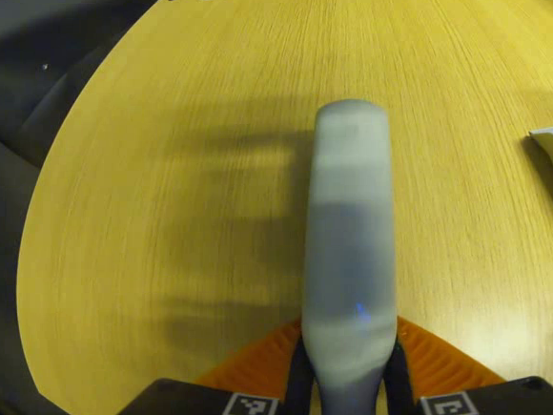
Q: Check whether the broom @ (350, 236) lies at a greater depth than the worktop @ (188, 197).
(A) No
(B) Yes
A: A
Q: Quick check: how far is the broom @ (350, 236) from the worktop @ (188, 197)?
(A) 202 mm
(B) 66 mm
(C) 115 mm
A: C
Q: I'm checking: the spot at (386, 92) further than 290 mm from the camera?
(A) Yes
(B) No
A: B
